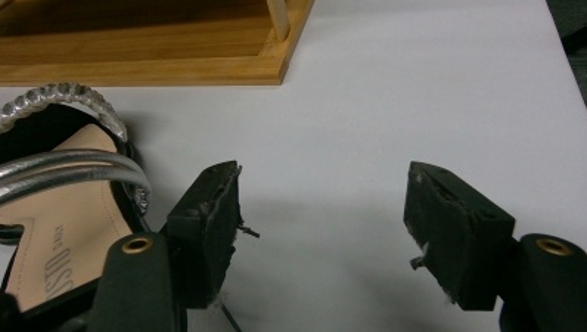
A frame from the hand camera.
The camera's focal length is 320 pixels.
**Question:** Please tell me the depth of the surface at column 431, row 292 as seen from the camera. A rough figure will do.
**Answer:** That's 12 cm.

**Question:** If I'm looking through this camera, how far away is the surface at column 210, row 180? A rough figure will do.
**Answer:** 9 cm.

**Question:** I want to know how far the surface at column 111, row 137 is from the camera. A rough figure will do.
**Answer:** Maybe 19 cm.

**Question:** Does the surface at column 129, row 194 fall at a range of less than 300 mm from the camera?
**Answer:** yes

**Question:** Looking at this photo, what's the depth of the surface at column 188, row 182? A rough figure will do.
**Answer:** Its depth is about 18 cm.

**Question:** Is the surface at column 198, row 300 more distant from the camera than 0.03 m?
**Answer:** yes

